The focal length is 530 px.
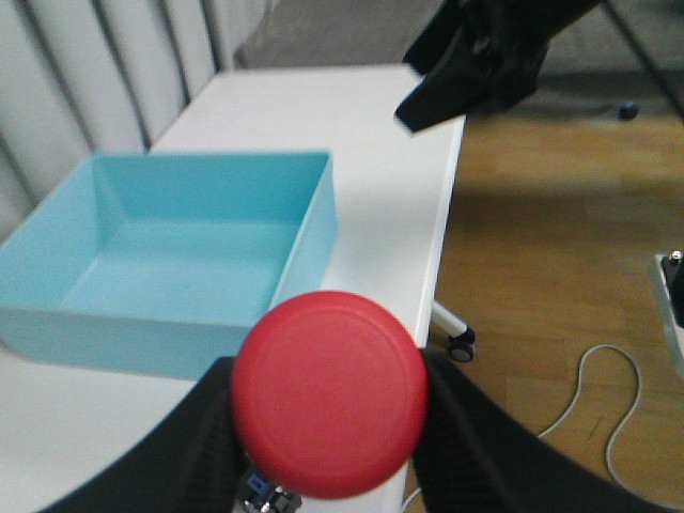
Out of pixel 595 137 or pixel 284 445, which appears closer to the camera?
pixel 284 445

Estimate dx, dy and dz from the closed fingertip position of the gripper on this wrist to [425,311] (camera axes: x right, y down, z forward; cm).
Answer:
(8.0, 4.0, 38.6)

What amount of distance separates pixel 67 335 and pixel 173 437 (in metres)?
0.42

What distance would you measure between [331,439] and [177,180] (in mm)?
545

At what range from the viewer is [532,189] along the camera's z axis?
6.088 ft

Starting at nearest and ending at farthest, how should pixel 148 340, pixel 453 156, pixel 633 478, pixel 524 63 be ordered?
pixel 524 63 < pixel 148 340 < pixel 453 156 < pixel 633 478

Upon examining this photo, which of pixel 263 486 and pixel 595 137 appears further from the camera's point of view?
pixel 595 137

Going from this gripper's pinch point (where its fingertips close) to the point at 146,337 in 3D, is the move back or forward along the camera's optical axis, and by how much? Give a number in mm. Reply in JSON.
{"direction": "forward", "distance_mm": 305}

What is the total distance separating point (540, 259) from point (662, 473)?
0.66 m

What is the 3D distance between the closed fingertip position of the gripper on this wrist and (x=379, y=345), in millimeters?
21

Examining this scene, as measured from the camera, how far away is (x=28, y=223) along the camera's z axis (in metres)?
0.51

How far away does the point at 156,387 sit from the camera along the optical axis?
0.48m

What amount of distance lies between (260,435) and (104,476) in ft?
0.09

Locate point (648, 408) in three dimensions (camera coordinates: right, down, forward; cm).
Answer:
(71.2, 40.5, 123.9)

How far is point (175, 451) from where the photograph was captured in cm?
7.7

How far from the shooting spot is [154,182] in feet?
1.99

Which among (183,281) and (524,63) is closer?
(524,63)

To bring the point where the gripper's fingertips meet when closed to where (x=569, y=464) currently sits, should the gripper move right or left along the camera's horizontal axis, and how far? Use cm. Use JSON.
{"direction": "right", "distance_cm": 3.1}

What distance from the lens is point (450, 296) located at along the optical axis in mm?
1554

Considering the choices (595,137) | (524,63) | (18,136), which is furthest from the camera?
(595,137)

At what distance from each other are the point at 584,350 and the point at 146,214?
1178mm

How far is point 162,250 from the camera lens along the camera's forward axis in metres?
0.61

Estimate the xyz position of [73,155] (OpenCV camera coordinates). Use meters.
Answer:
(-0.314, -0.093, 0.620)

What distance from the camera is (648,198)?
1.76 metres

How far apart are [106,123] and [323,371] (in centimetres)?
69.2

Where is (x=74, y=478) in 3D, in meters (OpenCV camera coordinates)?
(-0.221, 0.201, 0.439)

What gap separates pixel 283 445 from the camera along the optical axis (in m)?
0.09
